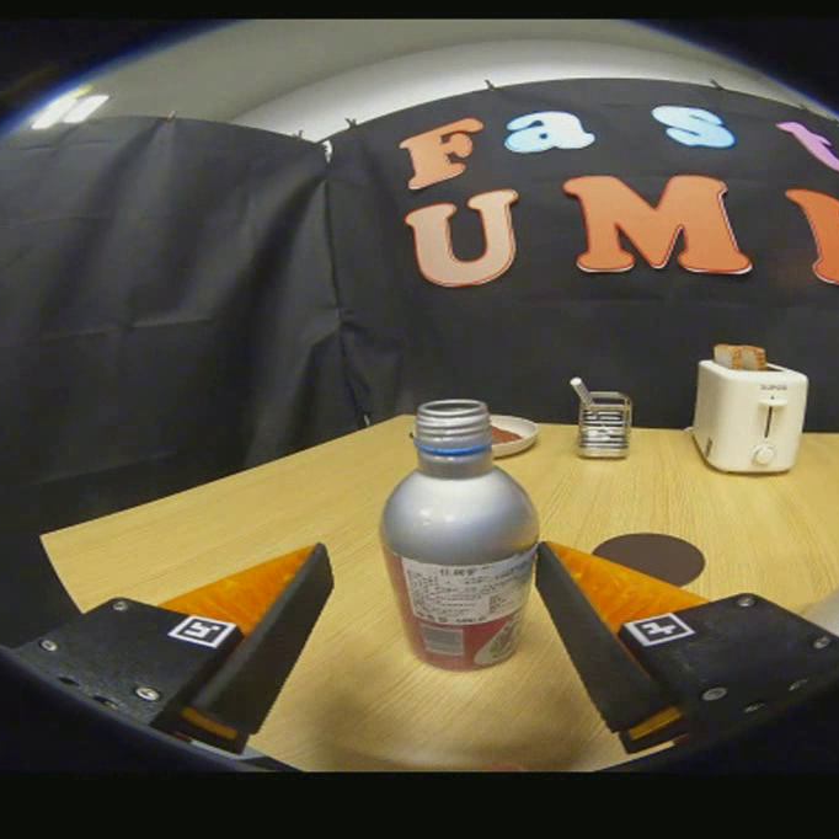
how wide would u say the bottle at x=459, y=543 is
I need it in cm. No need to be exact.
around 7 cm
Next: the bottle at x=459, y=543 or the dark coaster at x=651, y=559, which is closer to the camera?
the bottle
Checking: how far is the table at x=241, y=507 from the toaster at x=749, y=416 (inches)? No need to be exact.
around 26 in
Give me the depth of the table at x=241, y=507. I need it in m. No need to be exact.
around 0.47 m
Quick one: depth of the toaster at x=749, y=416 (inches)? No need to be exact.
around 15 in
